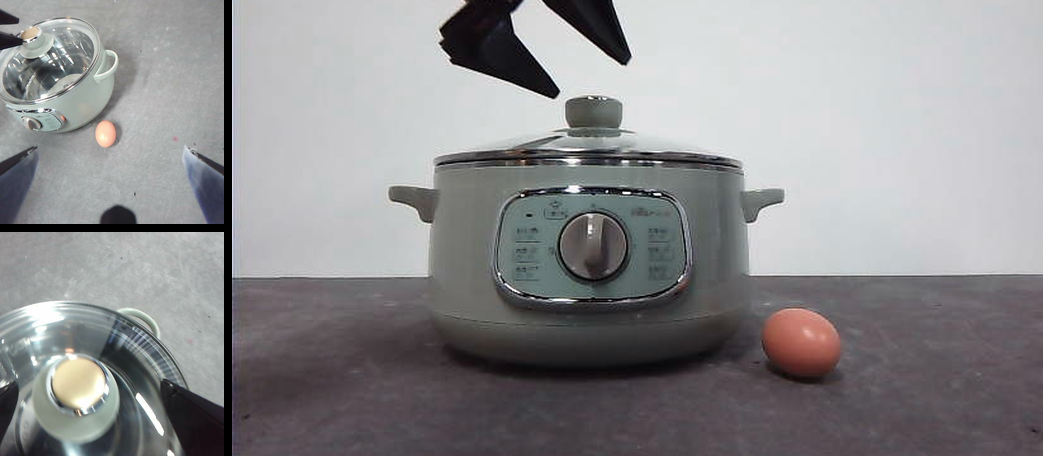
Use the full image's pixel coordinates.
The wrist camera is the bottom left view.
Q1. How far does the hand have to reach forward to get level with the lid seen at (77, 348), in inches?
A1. 5.8

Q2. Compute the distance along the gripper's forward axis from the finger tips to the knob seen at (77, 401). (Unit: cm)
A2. 0.9

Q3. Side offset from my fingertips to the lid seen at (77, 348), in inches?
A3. left: 0.7

